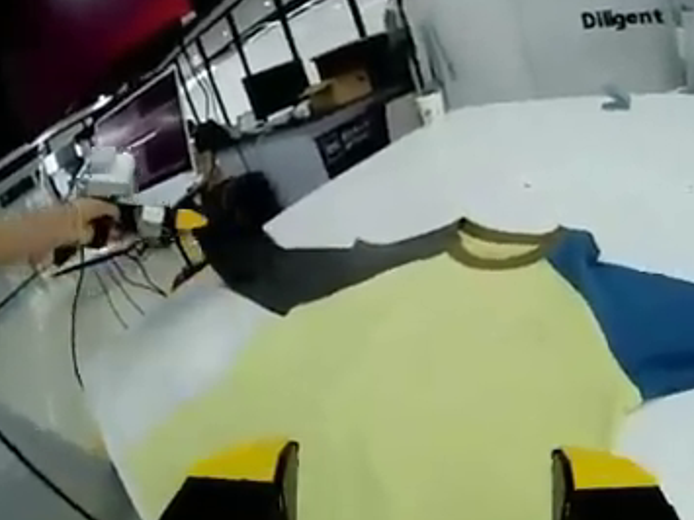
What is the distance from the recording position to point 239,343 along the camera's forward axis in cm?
45.6

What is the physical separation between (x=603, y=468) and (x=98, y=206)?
0.589 meters

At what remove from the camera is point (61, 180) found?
396.5cm

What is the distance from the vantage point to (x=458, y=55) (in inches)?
95.16

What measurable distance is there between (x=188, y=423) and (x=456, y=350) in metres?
0.262

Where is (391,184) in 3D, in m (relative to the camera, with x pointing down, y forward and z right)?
(-0.136, 0.733, 0.080)

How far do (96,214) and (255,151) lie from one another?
91.46 inches

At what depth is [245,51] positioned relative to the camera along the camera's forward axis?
465.8cm

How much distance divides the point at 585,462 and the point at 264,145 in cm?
270.6

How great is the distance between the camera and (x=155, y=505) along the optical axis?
11.00 inches

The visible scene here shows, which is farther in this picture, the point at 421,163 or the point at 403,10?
the point at 403,10

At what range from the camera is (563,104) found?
0.866m

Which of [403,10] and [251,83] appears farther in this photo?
[251,83]

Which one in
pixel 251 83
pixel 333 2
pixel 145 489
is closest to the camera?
pixel 145 489

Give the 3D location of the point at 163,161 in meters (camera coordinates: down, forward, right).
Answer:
(-0.210, 0.819, -0.405)

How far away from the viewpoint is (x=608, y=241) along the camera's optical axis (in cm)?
35.7

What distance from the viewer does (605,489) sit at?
0.069m

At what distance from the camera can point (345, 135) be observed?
2.415m

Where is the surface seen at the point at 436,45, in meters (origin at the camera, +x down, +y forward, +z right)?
(-1.414, 2.412, 0.547)

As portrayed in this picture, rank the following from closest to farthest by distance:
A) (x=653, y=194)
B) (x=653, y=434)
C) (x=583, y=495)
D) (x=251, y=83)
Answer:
(x=583, y=495) < (x=653, y=434) < (x=653, y=194) < (x=251, y=83)

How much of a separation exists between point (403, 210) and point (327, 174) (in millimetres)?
1841

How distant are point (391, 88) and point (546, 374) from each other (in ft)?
8.384

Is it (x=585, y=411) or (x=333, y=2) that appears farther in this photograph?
(x=333, y=2)
